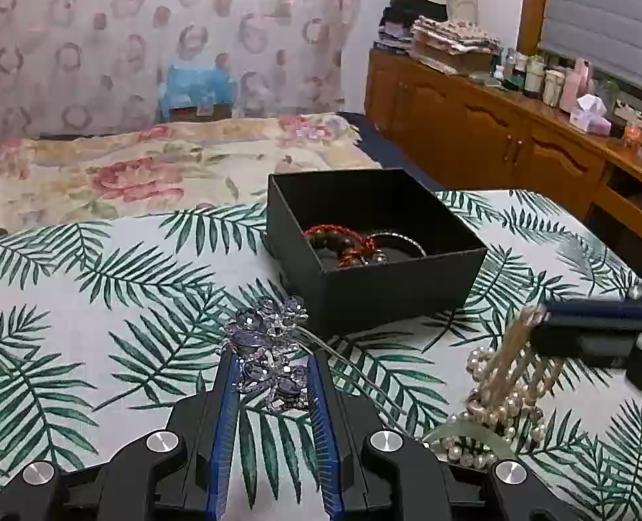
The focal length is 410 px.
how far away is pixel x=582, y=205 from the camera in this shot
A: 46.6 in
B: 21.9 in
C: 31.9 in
A
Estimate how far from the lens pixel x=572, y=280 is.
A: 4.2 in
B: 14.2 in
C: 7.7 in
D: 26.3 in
B
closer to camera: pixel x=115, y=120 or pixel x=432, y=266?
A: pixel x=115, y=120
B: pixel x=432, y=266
B
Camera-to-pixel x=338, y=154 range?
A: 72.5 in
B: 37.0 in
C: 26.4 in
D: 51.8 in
D
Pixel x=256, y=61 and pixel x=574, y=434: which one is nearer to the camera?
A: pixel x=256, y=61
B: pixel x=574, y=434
B
